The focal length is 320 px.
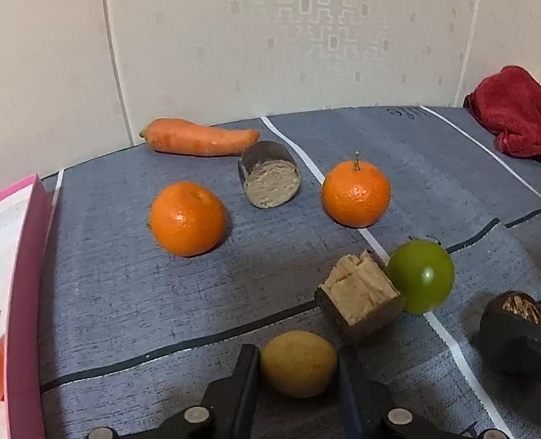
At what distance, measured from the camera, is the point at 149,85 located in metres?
0.248

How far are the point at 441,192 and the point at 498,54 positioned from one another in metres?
0.329

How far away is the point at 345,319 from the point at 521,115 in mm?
365

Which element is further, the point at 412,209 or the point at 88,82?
the point at 88,82

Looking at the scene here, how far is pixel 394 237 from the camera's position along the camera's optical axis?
6.91 inches

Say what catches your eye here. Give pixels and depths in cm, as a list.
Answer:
- pink-rimmed tray (32, 272): 14.7 cm
- carrot (200, 139): 23.9 cm
- green tomato (420, 274): 12.2 cm
- small yellow-brown fruit (296, 370): 10.1 cm

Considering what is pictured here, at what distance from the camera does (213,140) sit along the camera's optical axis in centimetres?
23.7

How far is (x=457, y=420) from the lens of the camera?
0.310 feet

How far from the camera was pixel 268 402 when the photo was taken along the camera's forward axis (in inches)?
4.27

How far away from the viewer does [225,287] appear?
15.3 centimetres

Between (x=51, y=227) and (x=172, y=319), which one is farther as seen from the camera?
(x=51, y=227)

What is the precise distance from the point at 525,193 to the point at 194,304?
10.86 inches

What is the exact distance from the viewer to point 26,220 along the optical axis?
16.0 cm

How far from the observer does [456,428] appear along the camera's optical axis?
92mm

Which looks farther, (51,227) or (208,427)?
(51,227)

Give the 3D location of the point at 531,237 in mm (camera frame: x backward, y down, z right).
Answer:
(-173, 5, 186)

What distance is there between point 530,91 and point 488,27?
11.0 cm

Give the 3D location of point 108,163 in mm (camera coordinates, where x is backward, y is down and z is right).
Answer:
(-257, -54, -143)
